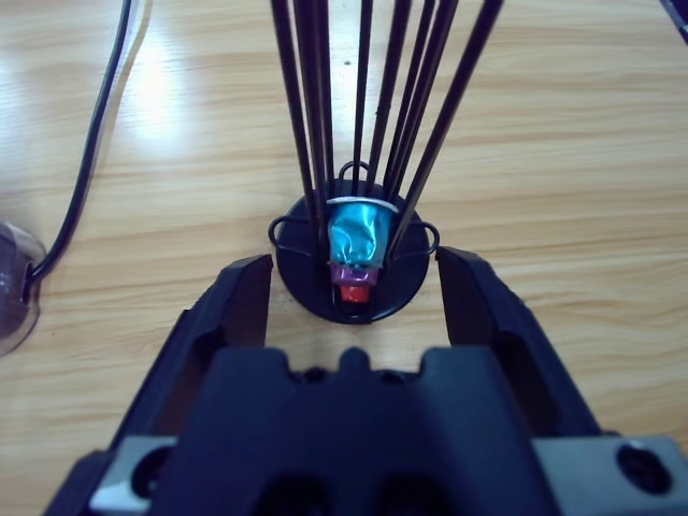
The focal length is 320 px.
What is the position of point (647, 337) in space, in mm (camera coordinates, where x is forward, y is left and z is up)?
(226, -213, -46)

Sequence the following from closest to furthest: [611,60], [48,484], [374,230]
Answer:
[374,230] < [48,484] < [611,60]

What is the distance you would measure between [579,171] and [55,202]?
16.35 inches

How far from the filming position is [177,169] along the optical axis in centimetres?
24.9

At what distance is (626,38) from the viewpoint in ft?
1.037

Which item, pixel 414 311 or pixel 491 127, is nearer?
pixel 414 311

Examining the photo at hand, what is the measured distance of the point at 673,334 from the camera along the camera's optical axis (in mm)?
228

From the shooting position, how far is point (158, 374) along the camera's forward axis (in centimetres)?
6.7

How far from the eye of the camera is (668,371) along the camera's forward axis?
8.65 inches

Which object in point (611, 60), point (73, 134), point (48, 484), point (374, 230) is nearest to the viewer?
point (374, 230)

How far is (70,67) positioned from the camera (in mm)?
274

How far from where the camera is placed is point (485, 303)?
0.277 ft

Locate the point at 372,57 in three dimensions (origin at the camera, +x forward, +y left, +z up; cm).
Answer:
(28.8, -1.8, 19.5)

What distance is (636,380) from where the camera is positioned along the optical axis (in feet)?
0.712

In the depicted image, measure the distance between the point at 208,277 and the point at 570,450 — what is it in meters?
0.224

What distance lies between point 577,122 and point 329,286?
266 mm

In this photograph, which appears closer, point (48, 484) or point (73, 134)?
point (48, 484)

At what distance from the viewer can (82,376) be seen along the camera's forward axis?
0.660ft

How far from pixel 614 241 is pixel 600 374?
105 millimetres

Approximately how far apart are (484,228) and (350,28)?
0.231m

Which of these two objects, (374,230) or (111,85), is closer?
(374,230)

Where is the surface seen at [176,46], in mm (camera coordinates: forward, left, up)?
(286, 160, 205)

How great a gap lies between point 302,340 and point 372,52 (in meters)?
0.264
